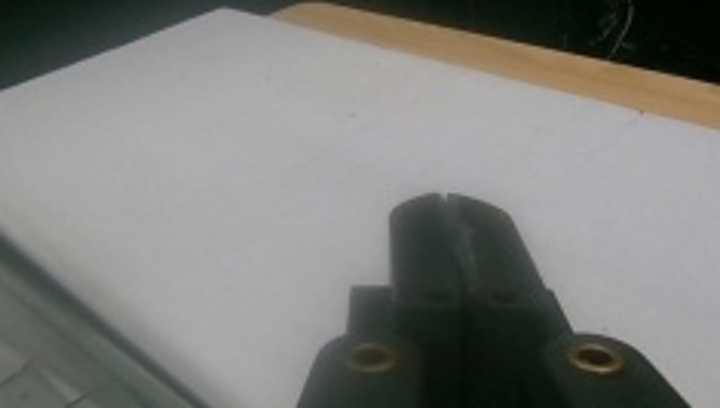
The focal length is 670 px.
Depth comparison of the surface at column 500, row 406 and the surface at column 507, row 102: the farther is the surface at column 507, row 102.
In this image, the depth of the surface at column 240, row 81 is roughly 46 cm.
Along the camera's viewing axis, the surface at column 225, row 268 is 29 cm out.
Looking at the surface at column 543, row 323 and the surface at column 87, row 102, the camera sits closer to the surface at column 543, row 323.
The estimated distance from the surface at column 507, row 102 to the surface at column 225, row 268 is 20 cm.
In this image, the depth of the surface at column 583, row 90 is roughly 43 cm.
